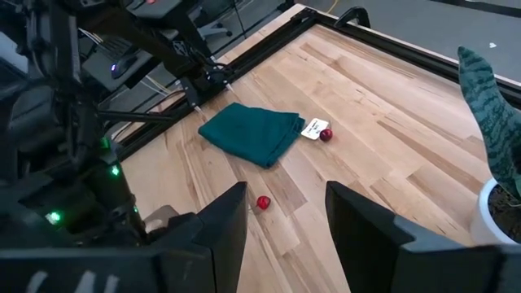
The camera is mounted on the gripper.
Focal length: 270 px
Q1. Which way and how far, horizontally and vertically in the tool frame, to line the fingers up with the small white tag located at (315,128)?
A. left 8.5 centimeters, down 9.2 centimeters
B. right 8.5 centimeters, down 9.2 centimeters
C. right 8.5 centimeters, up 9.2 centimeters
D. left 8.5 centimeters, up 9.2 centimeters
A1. B

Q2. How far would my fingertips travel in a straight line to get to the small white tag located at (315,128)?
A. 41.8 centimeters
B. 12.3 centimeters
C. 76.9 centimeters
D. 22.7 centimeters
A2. A

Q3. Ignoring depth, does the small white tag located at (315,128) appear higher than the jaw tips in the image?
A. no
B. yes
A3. B

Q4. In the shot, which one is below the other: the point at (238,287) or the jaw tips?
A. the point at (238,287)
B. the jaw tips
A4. A

